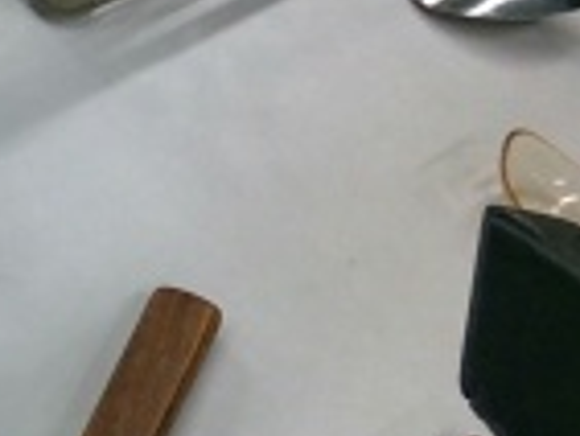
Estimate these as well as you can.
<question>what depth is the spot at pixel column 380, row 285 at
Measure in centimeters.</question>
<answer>22.6</answer>
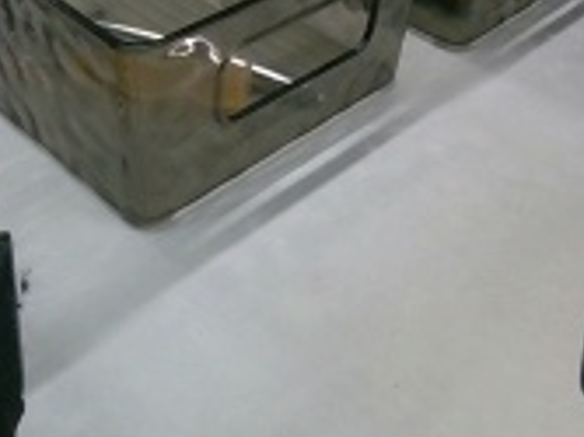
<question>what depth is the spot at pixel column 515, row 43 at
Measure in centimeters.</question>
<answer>38.1</answer>
